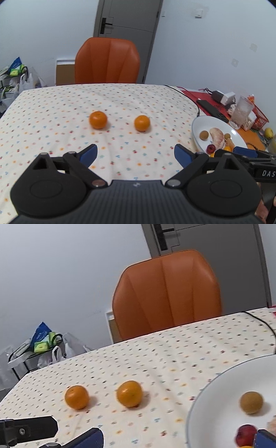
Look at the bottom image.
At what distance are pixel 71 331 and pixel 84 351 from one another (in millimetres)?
301

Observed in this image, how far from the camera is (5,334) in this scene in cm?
230.6

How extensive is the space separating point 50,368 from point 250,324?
534 millimetres

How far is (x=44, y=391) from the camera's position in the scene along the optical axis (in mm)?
510

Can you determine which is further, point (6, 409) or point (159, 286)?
point (159, 286)

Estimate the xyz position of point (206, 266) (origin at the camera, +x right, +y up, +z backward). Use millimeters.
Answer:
(271, 293, -914)

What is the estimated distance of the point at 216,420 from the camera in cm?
23.1

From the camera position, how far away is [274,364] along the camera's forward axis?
25.6 centimetres

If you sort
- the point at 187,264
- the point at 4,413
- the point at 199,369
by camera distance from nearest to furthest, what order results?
the point at 199,369, the point at 4,413, the point at 187,264

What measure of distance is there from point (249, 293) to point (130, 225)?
3.715 ft

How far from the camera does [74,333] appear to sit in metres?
2.184

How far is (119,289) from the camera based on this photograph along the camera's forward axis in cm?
106.6

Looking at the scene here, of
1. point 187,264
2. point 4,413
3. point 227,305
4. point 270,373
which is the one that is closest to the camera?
point 270,373

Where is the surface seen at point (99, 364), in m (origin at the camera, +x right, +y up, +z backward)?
(-0.089, -0.062, -0.532)

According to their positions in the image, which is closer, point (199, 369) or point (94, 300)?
point (199, 369)

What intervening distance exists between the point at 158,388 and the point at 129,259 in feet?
5.561

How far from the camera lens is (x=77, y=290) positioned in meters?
2.034

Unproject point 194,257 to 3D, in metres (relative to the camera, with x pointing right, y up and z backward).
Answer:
(0.229, 0.347, -0.961)

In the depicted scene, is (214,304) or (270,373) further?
(214,304)

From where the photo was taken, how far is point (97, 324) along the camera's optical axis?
6.969 feet

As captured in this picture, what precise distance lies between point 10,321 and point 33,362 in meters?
0.506

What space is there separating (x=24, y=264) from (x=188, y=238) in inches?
58.94

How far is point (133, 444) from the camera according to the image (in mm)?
266
